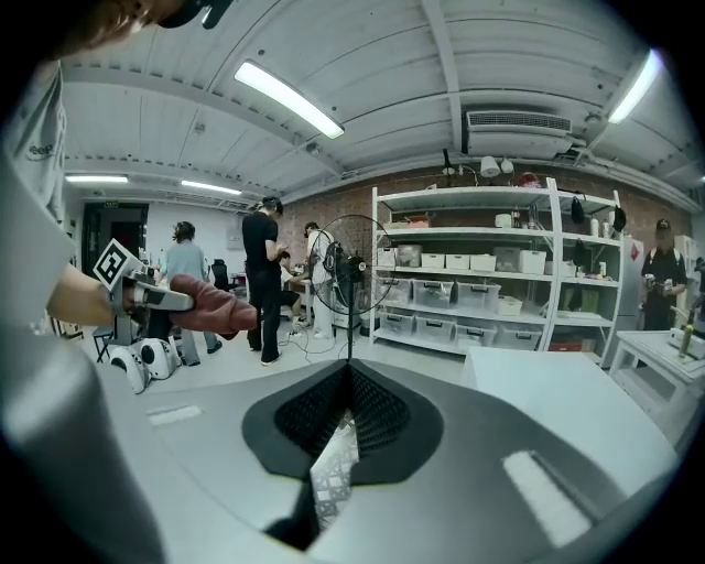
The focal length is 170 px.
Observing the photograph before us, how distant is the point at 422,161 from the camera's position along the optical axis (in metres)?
2.018

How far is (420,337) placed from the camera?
182.2 cm

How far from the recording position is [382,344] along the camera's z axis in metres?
2.091

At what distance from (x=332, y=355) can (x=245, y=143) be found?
322.7 centimetres

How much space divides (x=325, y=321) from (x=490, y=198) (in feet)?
8.446

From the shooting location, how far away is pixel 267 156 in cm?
225.9

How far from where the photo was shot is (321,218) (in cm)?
324.1

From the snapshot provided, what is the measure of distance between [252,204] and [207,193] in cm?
126.4

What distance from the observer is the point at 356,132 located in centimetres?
189.3

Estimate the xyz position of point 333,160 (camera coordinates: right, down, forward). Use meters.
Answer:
(-0.327, -2.100, 2.573)

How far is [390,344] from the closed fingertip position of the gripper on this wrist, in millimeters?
2211

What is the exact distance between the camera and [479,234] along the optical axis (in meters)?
1.447

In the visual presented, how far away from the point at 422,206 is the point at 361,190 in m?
1.178

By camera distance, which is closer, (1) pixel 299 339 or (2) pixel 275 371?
(2) pixel 275 371

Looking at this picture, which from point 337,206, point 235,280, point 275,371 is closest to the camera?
point 275,371

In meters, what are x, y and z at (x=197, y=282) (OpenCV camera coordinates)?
(-0.256, 0.006, 0.218)

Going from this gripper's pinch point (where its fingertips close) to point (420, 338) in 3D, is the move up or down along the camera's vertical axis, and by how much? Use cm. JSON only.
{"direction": "down", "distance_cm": 65.9}

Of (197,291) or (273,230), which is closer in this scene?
(197,291)

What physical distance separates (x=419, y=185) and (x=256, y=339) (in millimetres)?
3059

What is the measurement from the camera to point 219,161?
6.856 ft

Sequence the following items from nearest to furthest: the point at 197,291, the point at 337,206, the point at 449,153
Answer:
1. the point at 197,291
2. the point at 449,153
3. the point at 337,206

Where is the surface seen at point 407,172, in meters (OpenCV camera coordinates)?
(0.872, -1.679, 2.292)

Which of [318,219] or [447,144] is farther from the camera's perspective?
[318,219]

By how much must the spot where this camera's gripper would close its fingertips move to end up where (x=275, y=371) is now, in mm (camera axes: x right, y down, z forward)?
(-752, 881, 1351)

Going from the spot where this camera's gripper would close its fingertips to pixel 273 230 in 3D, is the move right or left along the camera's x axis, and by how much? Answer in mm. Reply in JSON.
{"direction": "left", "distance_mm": 737}

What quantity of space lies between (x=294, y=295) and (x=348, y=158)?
2.557m

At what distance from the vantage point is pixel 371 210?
264.8 cm
